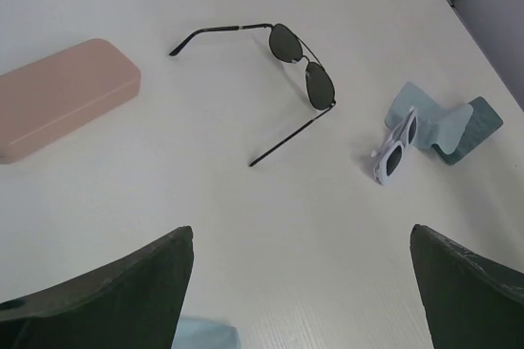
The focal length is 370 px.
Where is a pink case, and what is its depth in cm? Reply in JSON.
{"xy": [49, 97], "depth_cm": 34.4}
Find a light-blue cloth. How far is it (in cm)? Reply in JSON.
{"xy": [205, 348], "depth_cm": 32.5}
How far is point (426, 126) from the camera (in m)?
0.59
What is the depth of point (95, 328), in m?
0.08
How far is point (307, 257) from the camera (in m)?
0.41
